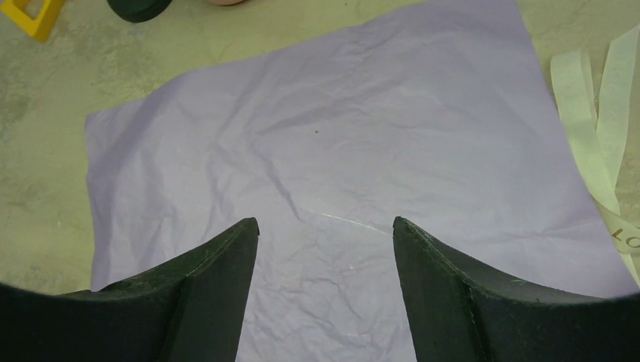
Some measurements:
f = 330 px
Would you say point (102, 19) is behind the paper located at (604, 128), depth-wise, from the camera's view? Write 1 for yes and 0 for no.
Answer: 1
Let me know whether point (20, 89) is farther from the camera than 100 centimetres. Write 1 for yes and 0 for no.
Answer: 0
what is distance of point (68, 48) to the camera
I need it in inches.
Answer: 18.6 inches
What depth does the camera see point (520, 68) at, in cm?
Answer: 32.9 centimetres
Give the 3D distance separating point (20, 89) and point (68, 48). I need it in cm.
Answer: 9.8 centimetres
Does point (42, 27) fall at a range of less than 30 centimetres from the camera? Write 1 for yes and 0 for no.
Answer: 0
